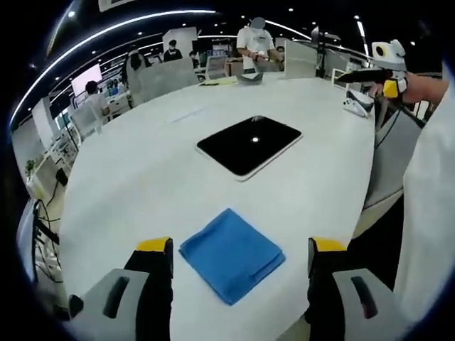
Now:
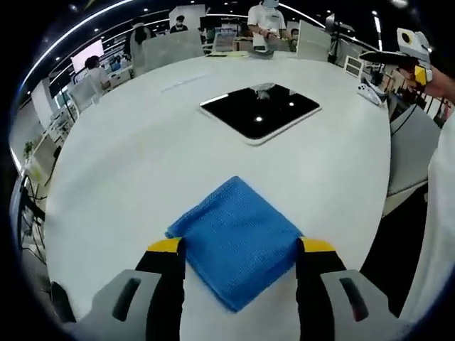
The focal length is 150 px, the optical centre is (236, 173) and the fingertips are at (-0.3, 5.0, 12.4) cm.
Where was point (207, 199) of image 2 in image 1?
[206, 227]
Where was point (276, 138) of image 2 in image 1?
[261, 171]
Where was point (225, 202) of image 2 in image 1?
[220, 229]
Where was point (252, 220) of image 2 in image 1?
[240, 240]
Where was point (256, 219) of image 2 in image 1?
[243, 239]
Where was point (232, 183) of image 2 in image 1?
[226, 215]
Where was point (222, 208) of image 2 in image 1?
[218, 234]
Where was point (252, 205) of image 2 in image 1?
[241, 231]
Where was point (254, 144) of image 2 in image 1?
[242, 180]
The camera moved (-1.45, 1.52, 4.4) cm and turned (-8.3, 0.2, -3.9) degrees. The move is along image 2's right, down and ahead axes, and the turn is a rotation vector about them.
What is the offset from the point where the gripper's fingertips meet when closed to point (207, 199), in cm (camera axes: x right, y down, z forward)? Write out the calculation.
Match in image 1: (206, 227)
Lens distortion: small
Corrected for the turn = (206, 227) rotated by (8.3, -0.2, 3.9) degrees = (204, 201)
Parallax in x = 204 − 207 = -3 px, too small to triangulate
Depth ≈ 14.0 cm
Right of the camera = (x − centre x) × depth / focal length = (207 − 236) × 14.0 / 150 = -2.7 cm
Down from the camera = (y − centre y) × depth / focal length = (199 − 173) × 14.0 / 150 = 2.4 cm
Offset = (right, down, depth) − fingertips = (-2.7, 2.4, 14.0) − (-0.3, 5.0, 12.4) = (-2.4, -2.6, 1.6) cm
Between the fingers? no
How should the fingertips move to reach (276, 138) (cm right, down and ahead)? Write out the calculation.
Match in image 1: (261, 171)
Lens distortion: too large to triangulate
Depth ≈ 21.3 cm
Right of the camera ≈ 5.9 cm
Down from the camera ≈ -5.3 cm
Offset = (right, down, depth) − fingertips = (5.9, -5.3, 21.3) − (-0.3, 5.0, 12.4) = (6.2, -10.3, 8.9) cm
Between the fingers? no
